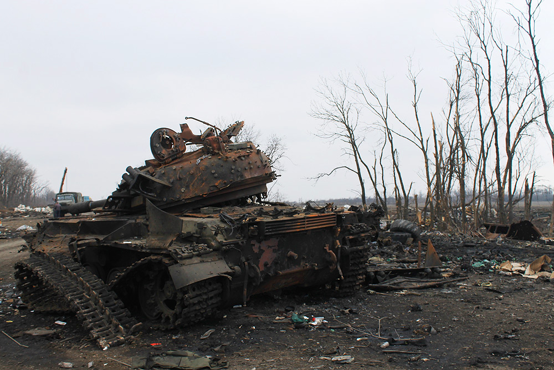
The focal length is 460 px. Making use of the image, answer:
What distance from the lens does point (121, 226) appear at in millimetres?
7441

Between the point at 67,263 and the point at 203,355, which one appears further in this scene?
the point at 67,263

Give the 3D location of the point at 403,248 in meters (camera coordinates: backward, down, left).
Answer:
(-14.54, 2.00, -4.00)

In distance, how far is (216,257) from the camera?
605cm

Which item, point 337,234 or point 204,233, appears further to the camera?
point 337,234

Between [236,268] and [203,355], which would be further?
[236,268]

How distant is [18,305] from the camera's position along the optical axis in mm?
8102

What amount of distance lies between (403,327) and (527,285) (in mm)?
4312

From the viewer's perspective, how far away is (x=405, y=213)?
77.6 feet

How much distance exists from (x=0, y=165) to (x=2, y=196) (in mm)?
3712

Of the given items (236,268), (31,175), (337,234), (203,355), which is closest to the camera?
(203,355)

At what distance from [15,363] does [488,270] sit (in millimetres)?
9752

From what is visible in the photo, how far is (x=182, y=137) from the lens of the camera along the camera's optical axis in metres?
8.25

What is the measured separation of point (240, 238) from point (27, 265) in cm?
377

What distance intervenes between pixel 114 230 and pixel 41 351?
7.76 ft

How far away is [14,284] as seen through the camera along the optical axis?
34.0 ft

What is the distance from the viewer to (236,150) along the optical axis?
8305mm

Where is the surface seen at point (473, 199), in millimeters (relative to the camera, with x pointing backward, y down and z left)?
(-20578, 669, -8810)

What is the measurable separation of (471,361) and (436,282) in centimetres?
468

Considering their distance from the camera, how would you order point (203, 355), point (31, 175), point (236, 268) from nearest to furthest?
point (203, 355), point (236, 268), point (31, 175)

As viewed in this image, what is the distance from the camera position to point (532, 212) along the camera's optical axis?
3931 cm

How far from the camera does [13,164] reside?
6103 cm

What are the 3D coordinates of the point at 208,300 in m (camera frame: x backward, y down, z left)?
(-5.88, 1.48, 0.88)
